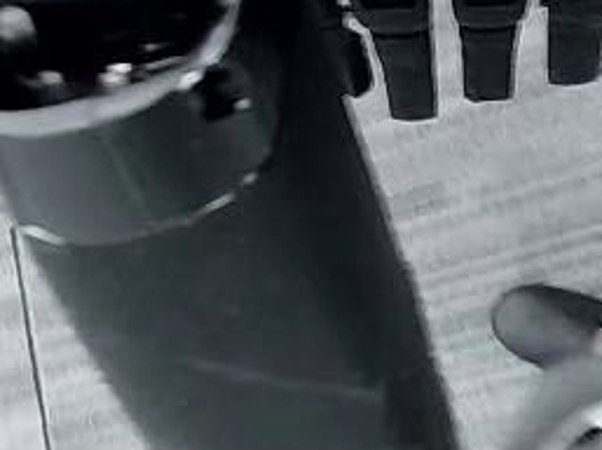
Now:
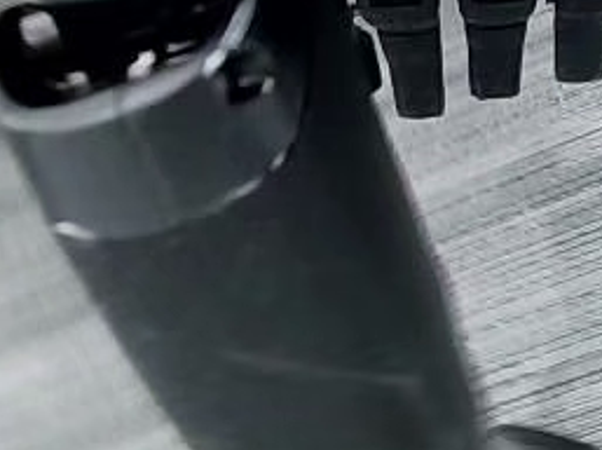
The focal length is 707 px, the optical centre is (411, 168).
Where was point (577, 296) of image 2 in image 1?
out of view
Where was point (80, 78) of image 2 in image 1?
on the gripper
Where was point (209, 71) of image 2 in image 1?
moved
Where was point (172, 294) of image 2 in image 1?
on the gripper
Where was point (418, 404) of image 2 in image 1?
on the gripper
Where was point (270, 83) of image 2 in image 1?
on the gripper
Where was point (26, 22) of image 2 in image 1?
on the gripper
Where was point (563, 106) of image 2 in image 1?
out of view
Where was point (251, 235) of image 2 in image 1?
on the gripper
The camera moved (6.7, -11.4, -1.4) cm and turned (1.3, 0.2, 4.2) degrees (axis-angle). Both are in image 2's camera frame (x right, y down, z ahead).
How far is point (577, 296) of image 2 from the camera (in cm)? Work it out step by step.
Same point in image 1: out of view, so can't triangulate
Depth by eye ≈ 54.5 cm
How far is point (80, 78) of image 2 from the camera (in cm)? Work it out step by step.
Same point in image 1: it moves with the camera, so can't triangulate
Depth by eye ≈ 6.1 cm
